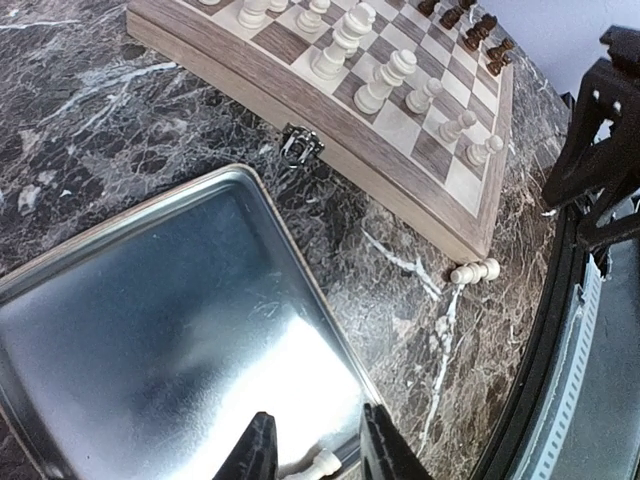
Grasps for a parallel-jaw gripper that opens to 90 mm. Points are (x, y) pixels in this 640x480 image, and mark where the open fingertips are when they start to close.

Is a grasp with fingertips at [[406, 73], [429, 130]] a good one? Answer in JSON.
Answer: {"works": true}

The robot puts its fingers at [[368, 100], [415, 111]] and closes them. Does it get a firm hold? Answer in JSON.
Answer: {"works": false, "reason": "finger_hits_object"}

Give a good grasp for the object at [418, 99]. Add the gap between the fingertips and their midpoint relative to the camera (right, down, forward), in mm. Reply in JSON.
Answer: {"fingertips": [[399, 80], [436, 121]], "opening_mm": 38, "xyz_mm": [73, -96, 214]}

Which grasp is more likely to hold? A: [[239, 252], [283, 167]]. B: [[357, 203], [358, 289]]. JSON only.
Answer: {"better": "A", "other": "misses"}

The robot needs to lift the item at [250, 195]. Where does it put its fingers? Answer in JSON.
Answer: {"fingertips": [[191, 152], [216, 231]]}

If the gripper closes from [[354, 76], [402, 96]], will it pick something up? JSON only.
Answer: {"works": true}

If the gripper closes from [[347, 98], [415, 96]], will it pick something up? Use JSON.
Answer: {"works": true}

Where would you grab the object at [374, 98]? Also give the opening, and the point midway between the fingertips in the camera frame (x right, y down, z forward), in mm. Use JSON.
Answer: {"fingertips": [[363, 69], [391, 106]], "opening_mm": 28, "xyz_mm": [39, -91, 187]}

